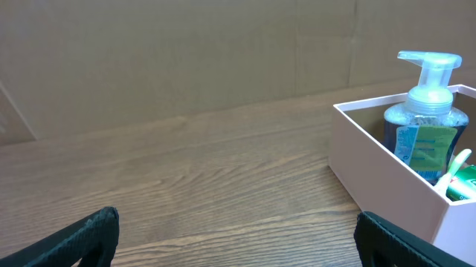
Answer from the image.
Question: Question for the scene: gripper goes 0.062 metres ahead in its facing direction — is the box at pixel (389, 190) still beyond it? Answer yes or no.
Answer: Yes

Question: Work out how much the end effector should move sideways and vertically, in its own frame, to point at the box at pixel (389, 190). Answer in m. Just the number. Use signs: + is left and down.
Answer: (-0.147, 0.079)

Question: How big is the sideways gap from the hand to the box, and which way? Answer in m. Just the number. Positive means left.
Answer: -0.147

